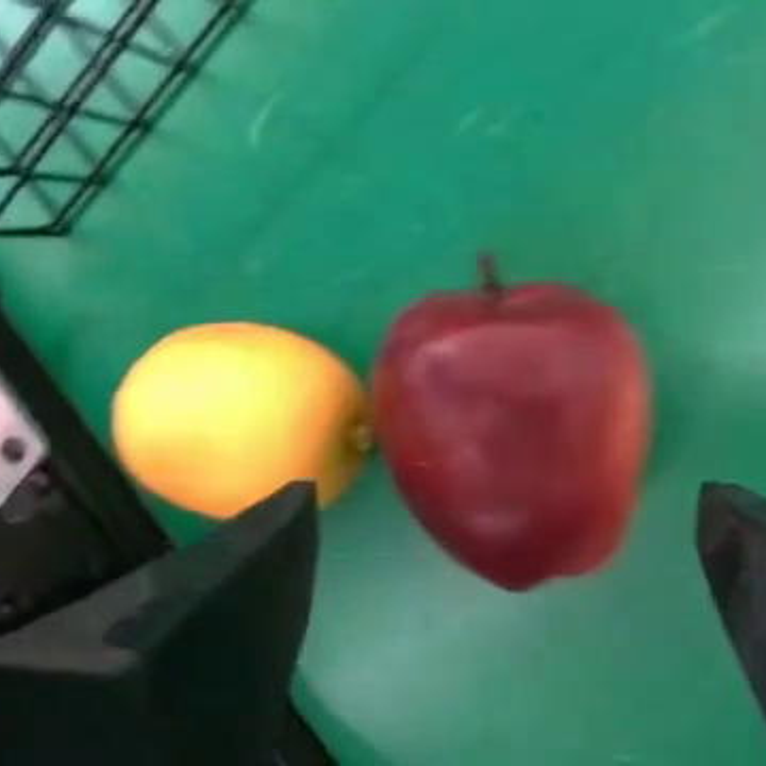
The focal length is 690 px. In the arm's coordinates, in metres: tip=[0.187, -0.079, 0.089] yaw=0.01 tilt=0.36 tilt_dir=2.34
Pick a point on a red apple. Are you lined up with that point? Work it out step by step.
Red apple: at (511, 426)
Where the gripper would land: (544, 462)
Error right in the image ~ -0.007 m
Error up in the image ~ 0.008 m
Image right, in the arm's axes = (cos(yaw), sin(yaw)) = (cos(0.01), sin(0.01)) = (1.000, 0.010)
Image up, in the arm's axes = (-sin(yaw), cos(yaw)) = (-0.010, 1.000)
Move = error right * image right + error up * image up = -0.007 * (1.000, 0.010) + 0.008 * (-0.010, 1.000) = (-0.007, 0.008) m
New position = tip + move = (0.187, -0.079) + (-0.007, 0.008) = (0.180, -0.071) m
Length of the move = sqrt((-0.007)**2 + 0.008**2) = 0.011 m
Lined up (within 0.02 m)? 0.011 < 0.02, so yes
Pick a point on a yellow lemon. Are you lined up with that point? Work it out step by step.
Yellow lemon: at (235, 418)
Where the gripper would land: (544, 462)
Error right in the image ~ -0.081 m
Error up in the image ~ 0.007 m
Image right, in the arm's axes = (cos(yaw), sin(yaw)) = (cos(0.01), sin(0.01)) = (1.000, 0.010)
Image up, in the arm's axes = (-sin(yaw), cos(yaw)) = (-0.010, 1.000)
Move = error right * image right + error up * image up = -0.081 * (1.000, 0.010) + 0.007 * (-0.010, 1.000) = (-0.081, 0.006) m
New position = tip + move = (0.187, -0.079) + (-0.081, 0.006) = (0.106, -0.073) m
Length of the move = sqrt((-0.081)**2 + 0.006**2) = 0.081 m
Lined up (within 0.02 m)? 0.081 >= 0.02, so no
